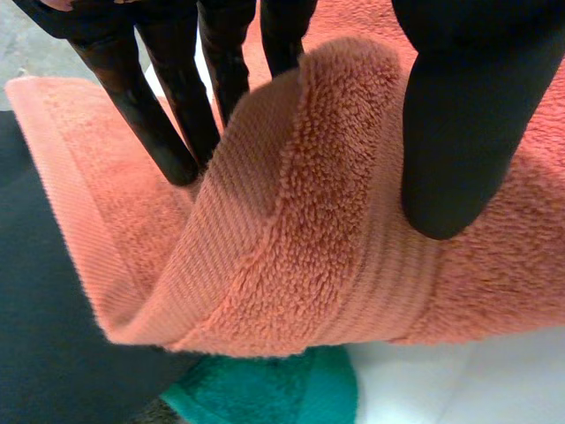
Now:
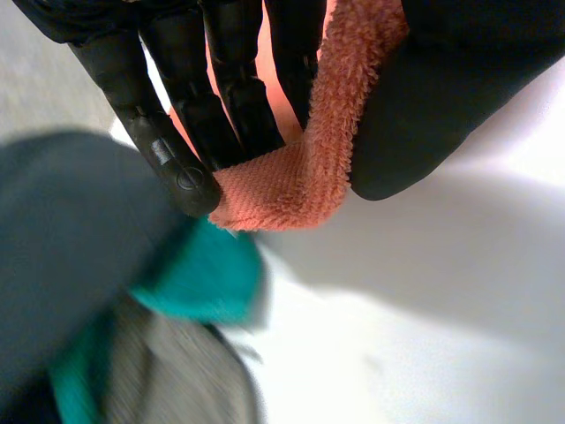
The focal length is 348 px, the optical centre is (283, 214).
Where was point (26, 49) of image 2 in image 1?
out of view
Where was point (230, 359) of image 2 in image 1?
out of view
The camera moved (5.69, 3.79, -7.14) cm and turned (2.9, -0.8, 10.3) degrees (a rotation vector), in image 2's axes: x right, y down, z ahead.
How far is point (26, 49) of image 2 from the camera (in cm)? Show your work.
Same point in image 1: out of view, so can't triangulate
Depth by eye ≈ 51.4 cm
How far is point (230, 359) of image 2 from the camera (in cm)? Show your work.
Same point in image 1: out of view, so can't triangulate
Depth by eye ≈ 19.6 cm
